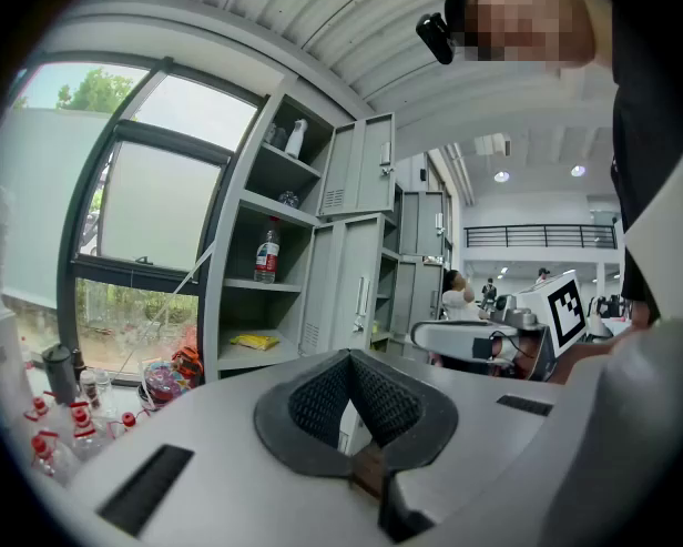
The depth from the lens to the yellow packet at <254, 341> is 479 mm.
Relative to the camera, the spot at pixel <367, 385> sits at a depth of 81 mm.
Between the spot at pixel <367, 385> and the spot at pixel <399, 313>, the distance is 958 mm.
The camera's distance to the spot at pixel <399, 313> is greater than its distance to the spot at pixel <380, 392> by 890 mm.
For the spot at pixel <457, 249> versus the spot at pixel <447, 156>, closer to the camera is the spot at pixel <447, 156>.
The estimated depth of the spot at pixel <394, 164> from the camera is 436 mm.
